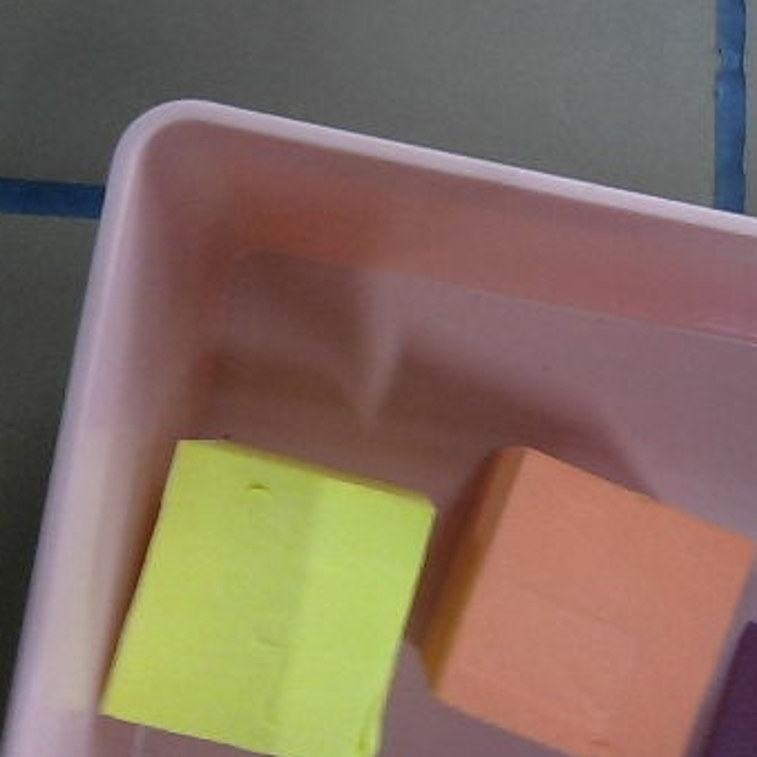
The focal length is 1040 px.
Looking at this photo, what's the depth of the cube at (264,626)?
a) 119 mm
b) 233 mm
b)
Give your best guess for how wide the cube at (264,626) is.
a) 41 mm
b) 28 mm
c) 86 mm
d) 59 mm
d)
